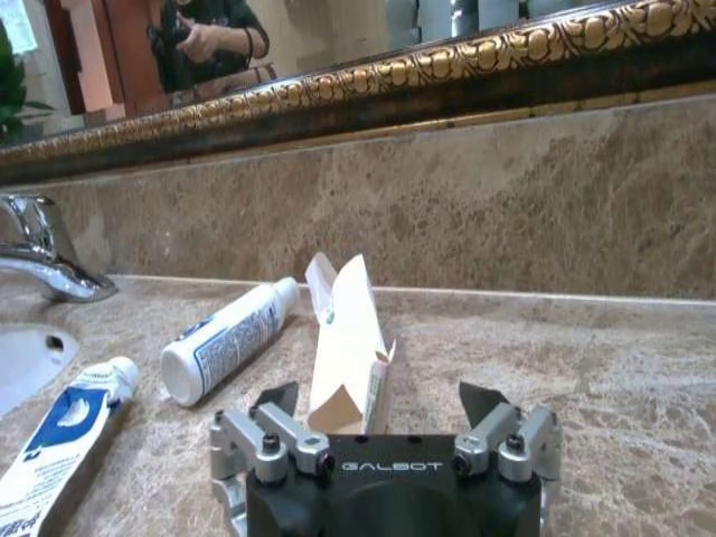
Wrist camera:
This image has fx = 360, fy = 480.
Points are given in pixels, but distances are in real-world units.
How far do you reckon the spot at [680, 347] is from the spot at [171, 149]?
Answer:
about 56.2 centimetres
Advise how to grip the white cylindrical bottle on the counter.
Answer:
Close the jaws gently across its rounded body so it doesn't roll away.
For this image, determine the depth of the spot at [31, 114].
Answer:
about 106.9 centimetres
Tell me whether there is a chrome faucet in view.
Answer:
Yes, there is a chrome faucet on the left, beside the sink.
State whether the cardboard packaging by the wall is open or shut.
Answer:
Torn open
Judging from the image, how far is the white tube at pixel [229, 336] from the blue-marked tube at pixel [62, 436]?
Answer:
about 11.1 centimetres
